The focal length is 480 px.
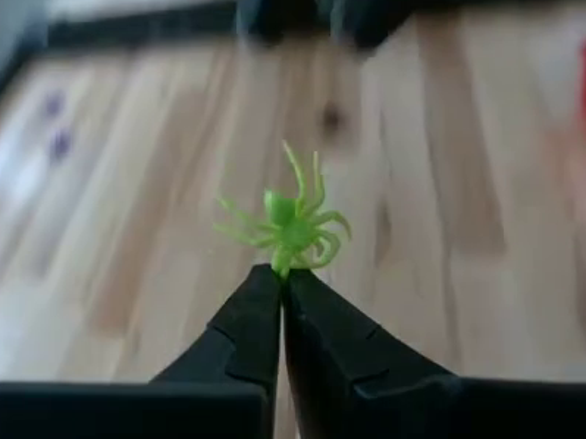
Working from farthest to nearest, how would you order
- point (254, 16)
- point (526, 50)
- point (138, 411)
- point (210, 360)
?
point (526, 50) → point (254, 16) → point (210, 360) → point (138, 411)

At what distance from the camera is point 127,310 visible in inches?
13.96

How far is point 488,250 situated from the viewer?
345 millimetres

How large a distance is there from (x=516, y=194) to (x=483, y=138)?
0.203ft

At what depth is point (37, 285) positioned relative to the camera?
1.248ft

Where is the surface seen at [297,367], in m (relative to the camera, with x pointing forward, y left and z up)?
(0.086, -0.001, -0.026)

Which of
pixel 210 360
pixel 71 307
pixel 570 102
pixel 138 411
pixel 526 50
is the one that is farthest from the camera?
pixel 526 50

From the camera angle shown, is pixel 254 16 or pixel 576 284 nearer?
pixel 254 16

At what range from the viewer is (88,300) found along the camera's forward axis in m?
0.365

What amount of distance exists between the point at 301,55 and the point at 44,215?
0.315 meters

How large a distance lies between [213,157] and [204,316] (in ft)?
0.534

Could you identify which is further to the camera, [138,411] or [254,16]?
[254,16]

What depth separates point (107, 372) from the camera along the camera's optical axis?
325 mm

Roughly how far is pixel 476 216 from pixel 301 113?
0.614 ft

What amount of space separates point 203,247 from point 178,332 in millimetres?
74

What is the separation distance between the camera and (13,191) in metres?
0.458

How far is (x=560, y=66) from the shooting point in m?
0.447

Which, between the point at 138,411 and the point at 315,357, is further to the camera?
the point at 315,357

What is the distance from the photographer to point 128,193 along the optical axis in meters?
0.431

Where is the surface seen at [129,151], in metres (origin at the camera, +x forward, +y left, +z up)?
(0.466, 0.166, 0.068)

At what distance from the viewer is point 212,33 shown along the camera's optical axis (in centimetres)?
56.8

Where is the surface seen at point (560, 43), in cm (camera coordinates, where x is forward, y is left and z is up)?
(46.6, -24.7, 16.5)

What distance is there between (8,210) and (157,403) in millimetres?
490
